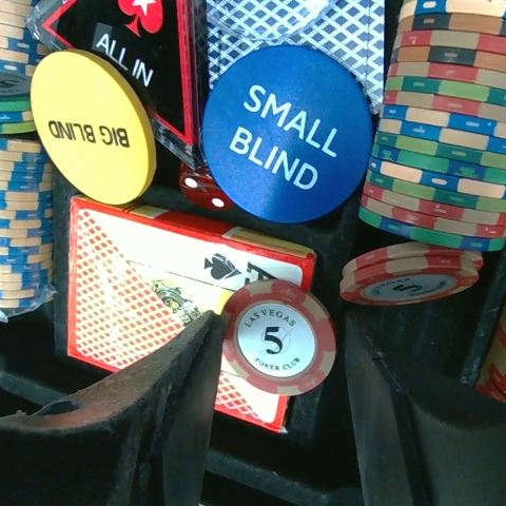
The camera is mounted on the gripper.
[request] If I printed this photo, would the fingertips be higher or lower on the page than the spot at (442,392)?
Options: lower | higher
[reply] higher
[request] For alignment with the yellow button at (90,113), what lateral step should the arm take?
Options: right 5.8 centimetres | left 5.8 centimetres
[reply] left 5.8 centimetres
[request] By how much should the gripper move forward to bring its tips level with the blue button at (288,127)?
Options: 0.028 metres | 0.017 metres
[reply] 0.028 metres
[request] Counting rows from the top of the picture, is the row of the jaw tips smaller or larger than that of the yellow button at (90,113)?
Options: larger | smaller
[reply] larger
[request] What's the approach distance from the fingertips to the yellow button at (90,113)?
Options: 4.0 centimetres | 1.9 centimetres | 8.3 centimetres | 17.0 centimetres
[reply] 4.0 centimetres
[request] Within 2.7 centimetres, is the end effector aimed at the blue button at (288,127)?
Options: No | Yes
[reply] No
